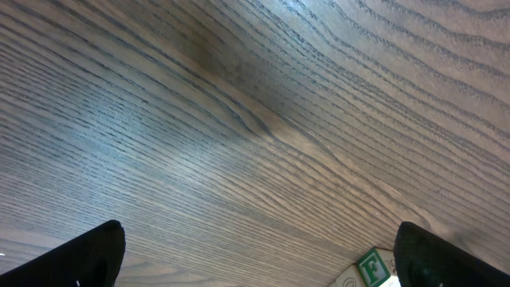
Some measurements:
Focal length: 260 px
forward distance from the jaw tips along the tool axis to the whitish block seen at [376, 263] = 0.096m.
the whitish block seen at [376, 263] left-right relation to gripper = Right.
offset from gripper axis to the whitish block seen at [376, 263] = 0.113m to the right, 0.133m down.
